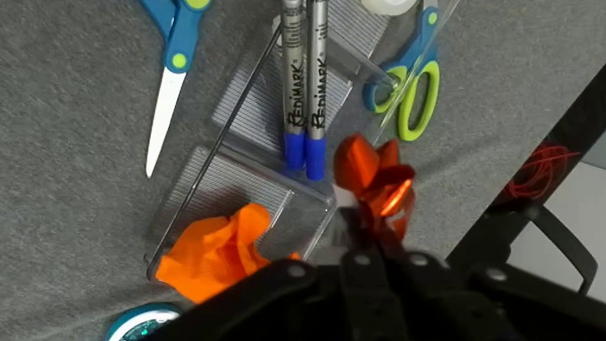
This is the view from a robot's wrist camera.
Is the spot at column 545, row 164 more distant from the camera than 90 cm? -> Yes.
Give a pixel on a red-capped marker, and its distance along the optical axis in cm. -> I can't tell, because I don't see any red-capped marker.
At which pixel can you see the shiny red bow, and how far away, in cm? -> column 378, row 180, 16.0 cm
